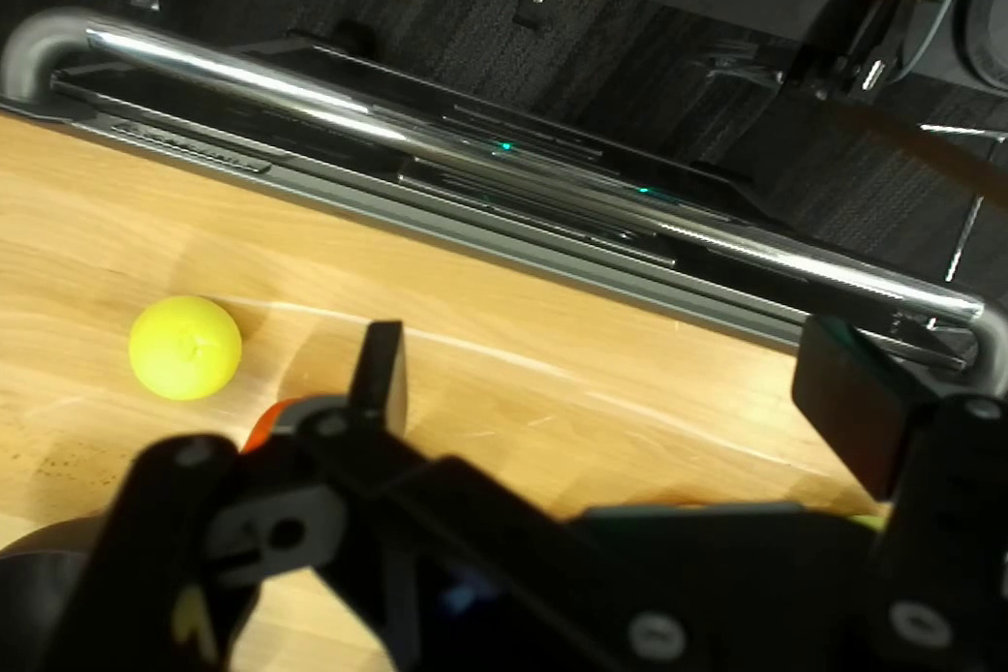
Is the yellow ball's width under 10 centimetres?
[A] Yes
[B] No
A
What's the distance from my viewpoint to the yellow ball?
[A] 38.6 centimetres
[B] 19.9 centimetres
A
